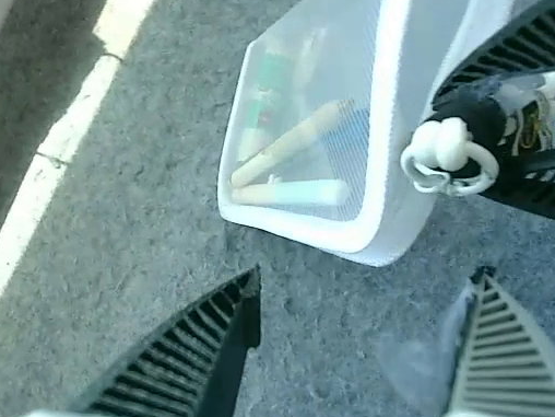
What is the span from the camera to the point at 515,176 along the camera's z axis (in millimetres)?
131

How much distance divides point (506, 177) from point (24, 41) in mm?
441

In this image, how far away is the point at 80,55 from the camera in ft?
1.358

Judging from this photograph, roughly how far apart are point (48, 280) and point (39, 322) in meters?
0.033

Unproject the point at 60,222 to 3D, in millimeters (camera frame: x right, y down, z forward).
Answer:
(-174, 11, 396)

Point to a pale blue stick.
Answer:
[292, 194]

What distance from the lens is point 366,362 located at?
0.302m

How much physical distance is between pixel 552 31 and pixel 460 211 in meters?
0.194

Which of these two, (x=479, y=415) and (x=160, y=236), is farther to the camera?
(x=160, y=236)

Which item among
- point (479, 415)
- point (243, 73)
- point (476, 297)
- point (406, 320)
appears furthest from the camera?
point (243, 73)

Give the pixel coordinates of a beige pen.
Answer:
(292,143)

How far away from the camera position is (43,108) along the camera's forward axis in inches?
16.51

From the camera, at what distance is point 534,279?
0.277 metres

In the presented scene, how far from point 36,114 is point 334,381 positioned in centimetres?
32.6

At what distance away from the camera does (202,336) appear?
0.104 m

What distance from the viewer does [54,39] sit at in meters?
0.427

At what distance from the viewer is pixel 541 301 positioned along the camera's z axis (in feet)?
0.902

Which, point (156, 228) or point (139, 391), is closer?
point (139, 391)

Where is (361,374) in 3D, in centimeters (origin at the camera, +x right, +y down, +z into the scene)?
(5.1, 10.1, 30.2)
